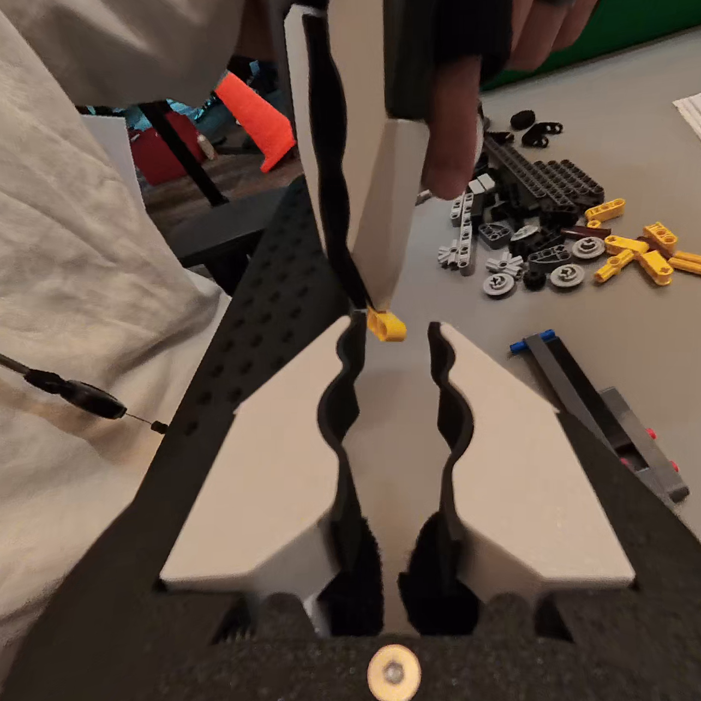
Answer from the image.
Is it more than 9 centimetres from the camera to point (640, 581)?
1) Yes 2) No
2
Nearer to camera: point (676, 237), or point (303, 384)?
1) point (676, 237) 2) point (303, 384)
2
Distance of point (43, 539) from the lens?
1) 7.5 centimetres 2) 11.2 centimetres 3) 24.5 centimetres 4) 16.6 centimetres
3
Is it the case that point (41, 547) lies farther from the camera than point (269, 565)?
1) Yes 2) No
1
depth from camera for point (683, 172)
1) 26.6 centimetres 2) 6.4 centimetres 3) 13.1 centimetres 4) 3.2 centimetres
1
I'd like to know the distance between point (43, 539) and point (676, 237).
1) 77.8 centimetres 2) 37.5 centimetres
2
